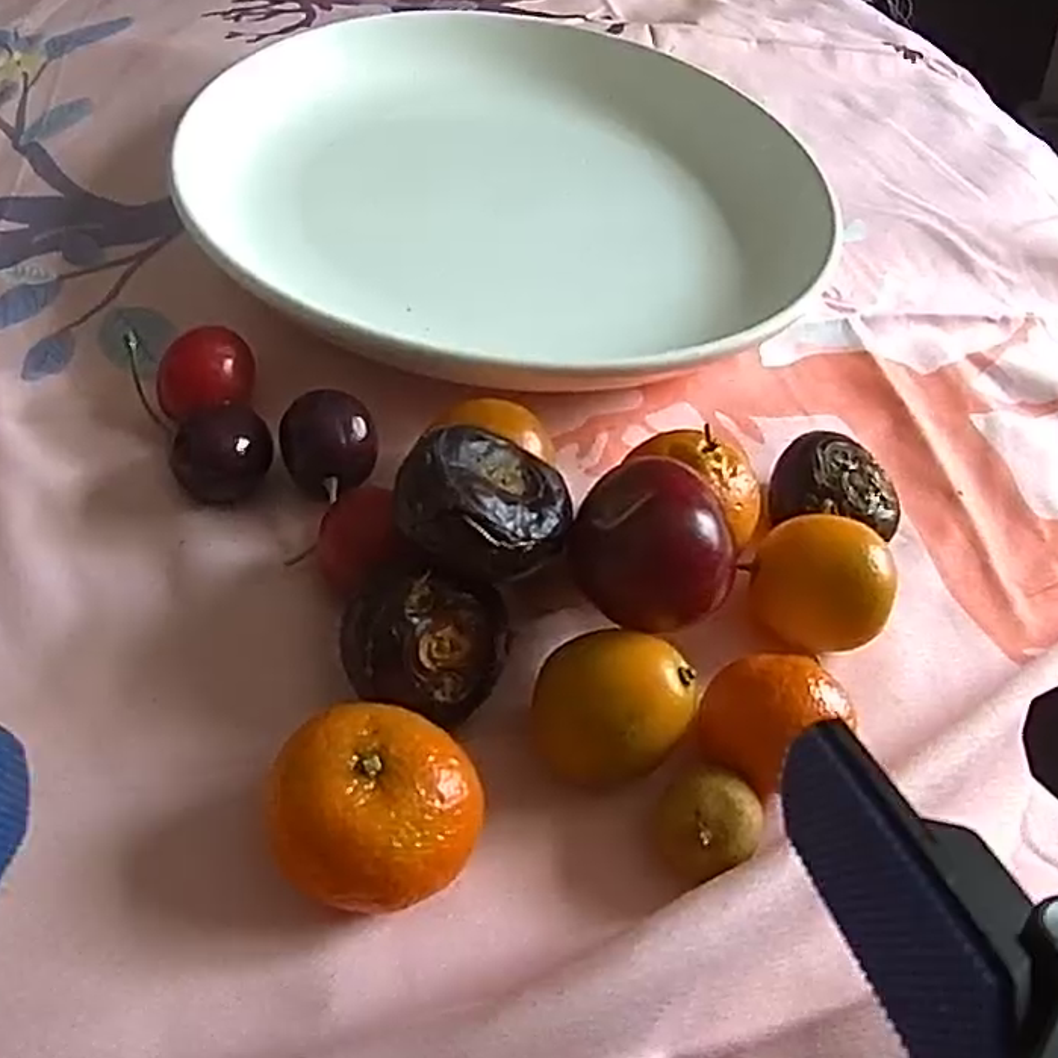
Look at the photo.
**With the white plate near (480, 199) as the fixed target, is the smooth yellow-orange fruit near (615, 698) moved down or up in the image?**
up

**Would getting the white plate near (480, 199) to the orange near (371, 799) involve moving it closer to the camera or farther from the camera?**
closer

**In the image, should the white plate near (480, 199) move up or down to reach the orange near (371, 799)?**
down

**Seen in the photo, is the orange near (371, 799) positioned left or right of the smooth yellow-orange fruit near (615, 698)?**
left

